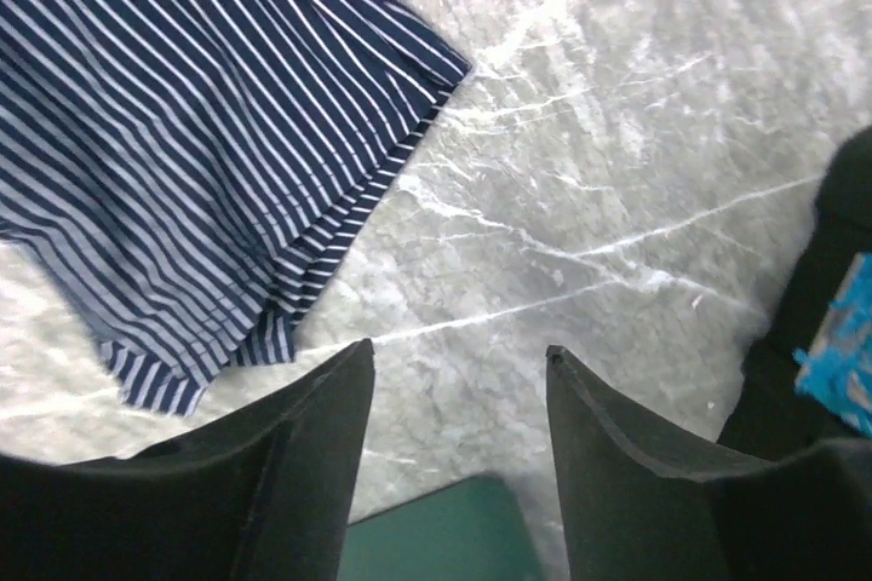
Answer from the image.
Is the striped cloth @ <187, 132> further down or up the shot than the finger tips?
Up.
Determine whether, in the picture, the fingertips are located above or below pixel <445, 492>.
Above.
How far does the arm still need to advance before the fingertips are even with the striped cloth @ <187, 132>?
3.7 inches.
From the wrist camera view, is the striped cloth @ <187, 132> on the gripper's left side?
Yes.
